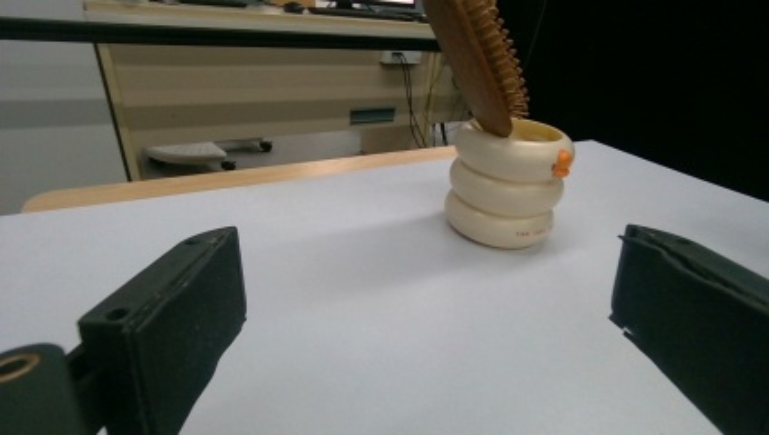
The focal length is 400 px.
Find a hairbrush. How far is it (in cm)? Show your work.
Location: (465, 22)
Opposite edges: (454, 73), (512, 47)
Span in the image = sqrt((512 - 454)**2 + (73 - 47)**2) = 64 px
Real span ~ 4.5 cm
Depth = focal length * real span / span in the image = 400 * 4.5 / 64 = 28.1 cm
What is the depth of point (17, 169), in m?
1.13
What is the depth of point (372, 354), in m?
0.24
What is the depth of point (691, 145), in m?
1.21
